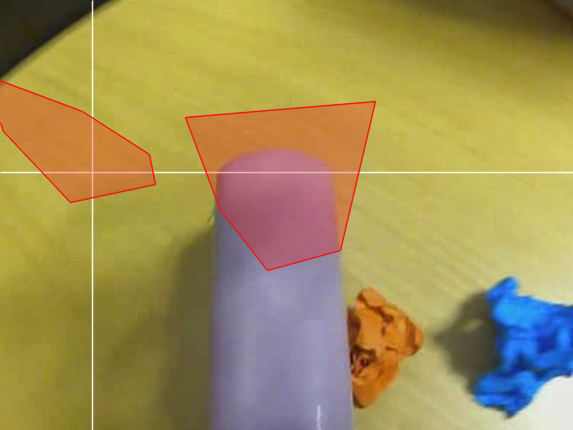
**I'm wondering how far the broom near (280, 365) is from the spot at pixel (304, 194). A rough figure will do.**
It comes to 59 mm.

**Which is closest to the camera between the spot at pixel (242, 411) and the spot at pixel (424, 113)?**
The spot at pixel (242, 411).

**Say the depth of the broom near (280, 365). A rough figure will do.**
Maybe 113 mm.

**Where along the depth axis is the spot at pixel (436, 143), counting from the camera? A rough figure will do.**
Depth: 209 mm.

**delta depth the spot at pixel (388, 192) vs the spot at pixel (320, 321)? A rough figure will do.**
Around 75 mm, I think.

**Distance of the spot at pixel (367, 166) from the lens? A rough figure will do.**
I'd say 204 mm.

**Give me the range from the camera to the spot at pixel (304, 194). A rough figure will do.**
That's 144 mm.

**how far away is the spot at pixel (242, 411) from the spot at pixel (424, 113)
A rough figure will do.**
About 176 mm, straight-line.

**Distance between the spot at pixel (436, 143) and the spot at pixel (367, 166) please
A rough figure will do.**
Estimated: 36 mm.

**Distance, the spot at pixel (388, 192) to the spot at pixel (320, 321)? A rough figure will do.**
I get 93 mm.

